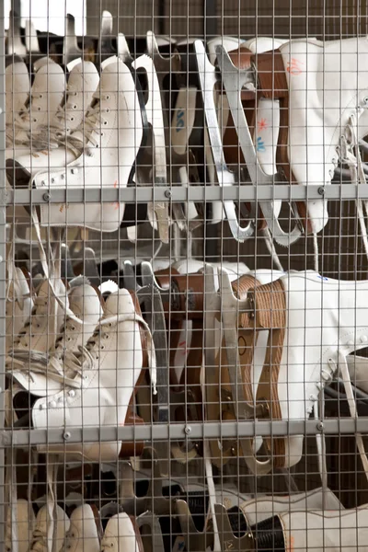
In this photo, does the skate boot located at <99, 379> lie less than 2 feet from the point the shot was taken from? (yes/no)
no
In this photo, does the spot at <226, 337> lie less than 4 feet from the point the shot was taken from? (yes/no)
no
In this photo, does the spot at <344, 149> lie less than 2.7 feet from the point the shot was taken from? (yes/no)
no
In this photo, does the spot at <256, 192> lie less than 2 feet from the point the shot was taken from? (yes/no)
no
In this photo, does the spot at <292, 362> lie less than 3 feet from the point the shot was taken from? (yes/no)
no
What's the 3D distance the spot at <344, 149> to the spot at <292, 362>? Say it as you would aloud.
one foot
